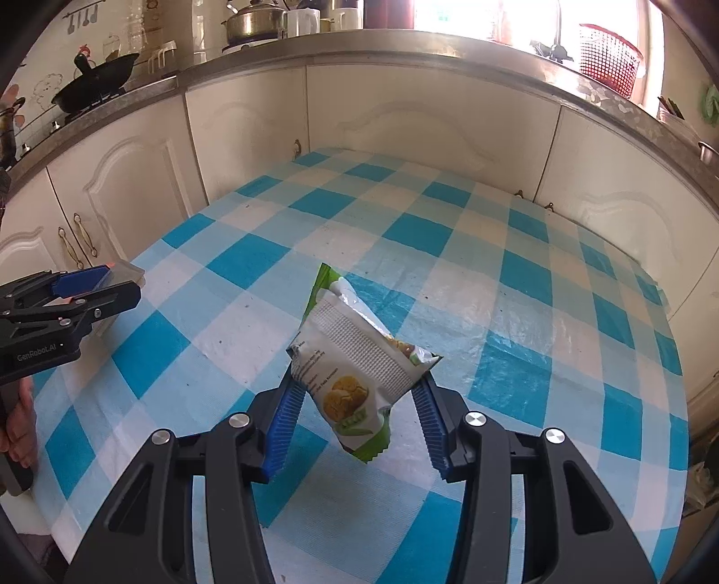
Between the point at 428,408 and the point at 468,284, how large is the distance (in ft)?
0.47

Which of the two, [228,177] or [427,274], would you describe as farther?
[228,177]

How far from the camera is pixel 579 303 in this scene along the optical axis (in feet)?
0.66

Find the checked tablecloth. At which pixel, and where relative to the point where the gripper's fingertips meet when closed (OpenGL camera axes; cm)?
(449,251), offset (7.7, 7.8, -10.8)

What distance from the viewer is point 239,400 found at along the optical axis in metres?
0.14

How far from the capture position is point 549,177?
0.30 m

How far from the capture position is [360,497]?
0.11m

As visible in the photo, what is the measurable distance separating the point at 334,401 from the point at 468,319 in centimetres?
12.6

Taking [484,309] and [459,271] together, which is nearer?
[484,309]

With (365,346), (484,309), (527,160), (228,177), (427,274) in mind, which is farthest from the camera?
(228,177)

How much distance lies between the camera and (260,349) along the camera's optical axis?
161 mm

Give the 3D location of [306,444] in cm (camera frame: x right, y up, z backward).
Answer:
(-2.8, -7.4, -12.3)

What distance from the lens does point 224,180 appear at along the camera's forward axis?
635mm

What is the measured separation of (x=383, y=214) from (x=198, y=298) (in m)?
0.19

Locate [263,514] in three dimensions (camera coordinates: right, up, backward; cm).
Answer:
(-4.6, -10.3, -9.5)

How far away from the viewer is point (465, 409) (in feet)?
0.27

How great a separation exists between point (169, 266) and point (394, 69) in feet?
1.27

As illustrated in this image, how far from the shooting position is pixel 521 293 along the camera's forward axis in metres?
0.20
